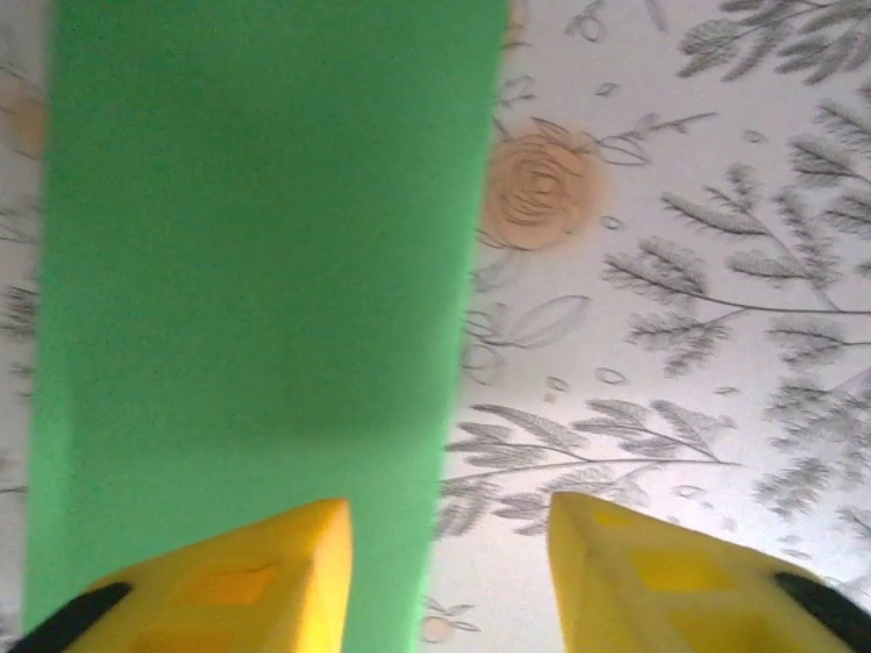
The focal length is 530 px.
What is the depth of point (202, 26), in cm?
11.7
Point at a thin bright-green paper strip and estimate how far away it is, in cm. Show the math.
Pixel: (259, 231)
Edges: (38, 312), (459, 339)
Size in pixels = sqrt((459 - 38)^2 + (339 - 312)^2) = 422 px
True size ≈ 10.2 cm
Distance = focal length * true size / size in pixels = 530 * 10.2 / 422 = 12.8 cm
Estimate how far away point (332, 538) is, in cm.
8.1
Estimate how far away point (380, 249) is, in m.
0.125
